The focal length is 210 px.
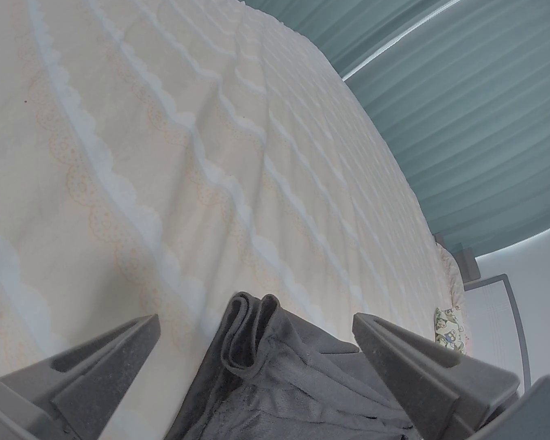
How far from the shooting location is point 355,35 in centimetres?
108.2

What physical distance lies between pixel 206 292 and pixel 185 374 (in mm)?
53

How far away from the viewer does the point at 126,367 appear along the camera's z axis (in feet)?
0.188

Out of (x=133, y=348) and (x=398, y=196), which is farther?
(x=398, y=196)

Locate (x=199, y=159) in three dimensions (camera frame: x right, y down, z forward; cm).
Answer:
(-6.0, -4.9, 15.9)

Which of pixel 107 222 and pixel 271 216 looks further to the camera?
pixel 271 216

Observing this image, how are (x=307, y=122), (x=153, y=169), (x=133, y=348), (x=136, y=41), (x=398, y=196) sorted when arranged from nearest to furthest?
1. (x=133, y=348)
2. (x=153, y=169)
3. (x=136, y=41)
4. (x=307, y=122)
5. (x=398, y=196)

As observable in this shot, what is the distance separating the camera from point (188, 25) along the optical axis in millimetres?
233

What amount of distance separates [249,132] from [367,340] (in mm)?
210

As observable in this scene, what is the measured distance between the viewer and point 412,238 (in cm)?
66.7

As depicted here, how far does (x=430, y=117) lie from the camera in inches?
45.97

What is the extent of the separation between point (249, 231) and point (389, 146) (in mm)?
1599

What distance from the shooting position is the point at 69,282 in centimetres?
7.5

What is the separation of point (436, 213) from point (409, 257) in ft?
4.419

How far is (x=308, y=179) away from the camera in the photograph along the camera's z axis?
27.9cm

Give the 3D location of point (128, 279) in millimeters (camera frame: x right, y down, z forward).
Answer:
(-80, 33, 98)

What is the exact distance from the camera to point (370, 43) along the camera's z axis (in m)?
1.076

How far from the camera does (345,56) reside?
119.0cm

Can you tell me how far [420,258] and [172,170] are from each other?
807 mm

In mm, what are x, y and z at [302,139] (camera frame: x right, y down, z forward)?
(44, -124, 313)

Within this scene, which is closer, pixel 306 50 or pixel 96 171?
pixel 96 171

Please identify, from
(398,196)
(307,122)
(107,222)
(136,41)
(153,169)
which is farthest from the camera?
(398,196)
